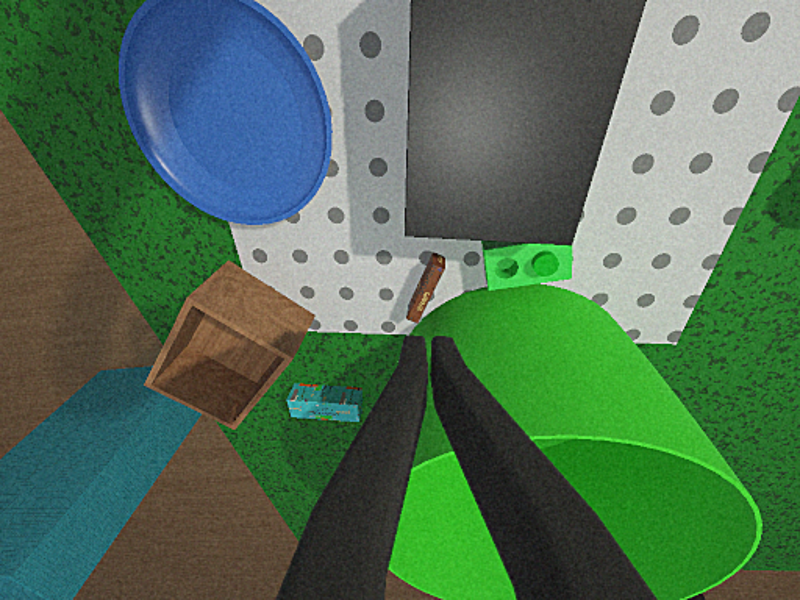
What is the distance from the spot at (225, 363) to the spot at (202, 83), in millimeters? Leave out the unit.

263

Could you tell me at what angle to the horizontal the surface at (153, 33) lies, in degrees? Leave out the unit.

29

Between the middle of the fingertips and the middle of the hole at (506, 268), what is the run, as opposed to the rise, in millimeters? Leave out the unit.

64

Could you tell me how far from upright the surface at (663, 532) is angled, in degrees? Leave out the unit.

1

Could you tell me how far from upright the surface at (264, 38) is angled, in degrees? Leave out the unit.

68

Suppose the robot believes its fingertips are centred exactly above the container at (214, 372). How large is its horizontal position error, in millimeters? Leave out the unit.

222

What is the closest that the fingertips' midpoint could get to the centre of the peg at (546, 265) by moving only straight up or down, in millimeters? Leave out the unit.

86

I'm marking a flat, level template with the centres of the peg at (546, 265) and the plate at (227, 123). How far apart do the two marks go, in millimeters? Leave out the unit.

244

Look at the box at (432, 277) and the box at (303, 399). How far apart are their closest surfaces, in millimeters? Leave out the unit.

123

